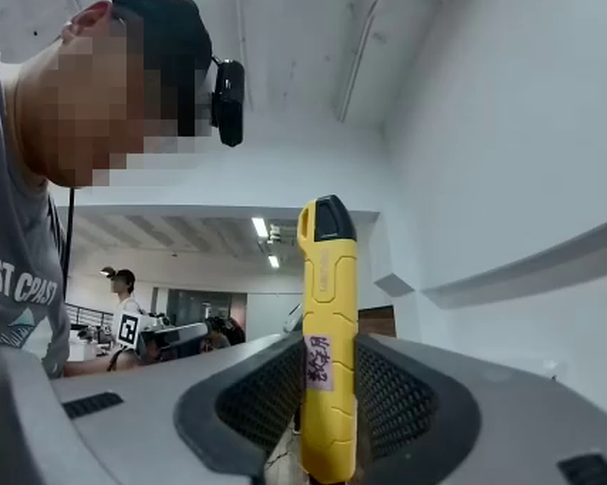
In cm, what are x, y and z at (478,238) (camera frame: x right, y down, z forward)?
(83.0, -1.5, 83.4)

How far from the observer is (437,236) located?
3.806ft

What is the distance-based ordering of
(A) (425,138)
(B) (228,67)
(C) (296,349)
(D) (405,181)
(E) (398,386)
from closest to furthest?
(E) (398,386), (C) (296,349), (B) (228,67), (A) (425,138), (D) (405,181)

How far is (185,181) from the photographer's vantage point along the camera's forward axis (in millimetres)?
1615

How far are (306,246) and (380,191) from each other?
68.17 inches

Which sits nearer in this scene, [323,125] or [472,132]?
[472,132]

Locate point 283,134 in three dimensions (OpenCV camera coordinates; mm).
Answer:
(-195, -980, 1834)

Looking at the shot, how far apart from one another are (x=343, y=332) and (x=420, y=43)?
6.377 ft

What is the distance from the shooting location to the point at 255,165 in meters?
1.70

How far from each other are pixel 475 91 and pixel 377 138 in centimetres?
119.1

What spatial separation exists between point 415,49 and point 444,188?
3.663ft

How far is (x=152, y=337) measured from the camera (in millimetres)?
392

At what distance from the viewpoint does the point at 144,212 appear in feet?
5.37

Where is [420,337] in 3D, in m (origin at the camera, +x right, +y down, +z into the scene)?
(0.755, 0.639, 1.232)

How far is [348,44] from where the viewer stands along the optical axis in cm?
133.0

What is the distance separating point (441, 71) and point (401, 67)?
1.489ft

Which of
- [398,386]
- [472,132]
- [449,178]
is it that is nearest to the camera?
[398,386]

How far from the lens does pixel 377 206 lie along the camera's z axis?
5.321 ft

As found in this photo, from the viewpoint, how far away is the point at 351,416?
100 millimetres

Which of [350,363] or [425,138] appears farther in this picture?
[425,138]

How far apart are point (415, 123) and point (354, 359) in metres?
1.75

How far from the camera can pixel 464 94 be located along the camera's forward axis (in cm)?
82.4

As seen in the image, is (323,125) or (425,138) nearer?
(425,138)
